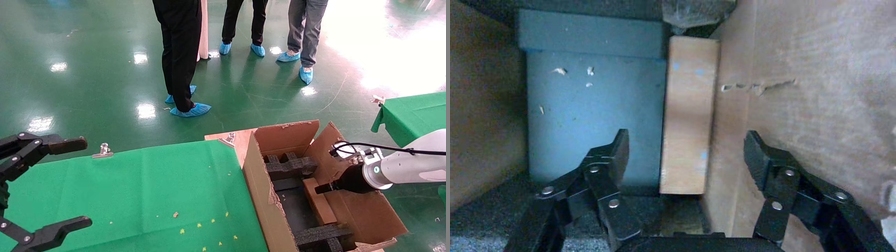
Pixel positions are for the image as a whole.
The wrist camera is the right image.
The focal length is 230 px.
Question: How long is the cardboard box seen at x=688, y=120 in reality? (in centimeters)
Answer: 17.6

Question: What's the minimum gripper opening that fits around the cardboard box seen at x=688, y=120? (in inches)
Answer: 2.1

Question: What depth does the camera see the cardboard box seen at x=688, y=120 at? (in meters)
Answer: 0.254

